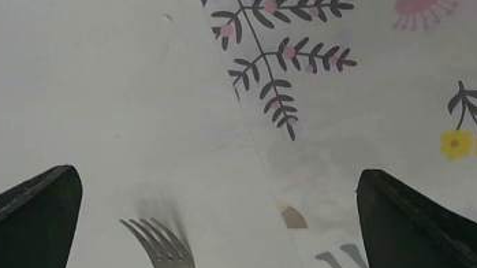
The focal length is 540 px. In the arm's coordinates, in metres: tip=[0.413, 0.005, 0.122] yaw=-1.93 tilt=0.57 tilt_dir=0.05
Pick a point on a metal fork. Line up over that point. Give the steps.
Metal fork: pixel (171, 259)
Going straight down, the gripper lands at: (282, 76)
Error right in the image ≈ -0.062 m
Error up in the image ≈ -0.116 m
Image right, in the arm's axes = (cos(yaw), sin(yaw)) = (cos(-1.93), sin(-1.93)) = (-0.352, -0.936)
Image up, in the arm's axes = (-sin(yaw), cos(yaw)) = (0.936, -0.352)
Move = error right · image right + error up · image up = -0.062 · (-0.352, -0.936) + (-0.116) · (0.936, -0.352) = (-0.087, 0.099) m
New position = tip + move = (0.413, 0.005) + (-0.087, 0.099) = (0.326, 0.104) m
Distance to move = √((-0.087)² + 0.099²) = 0.132 m
Lined up before moving (within 0.02 m)? 0.132 ≥ 0.02, so no
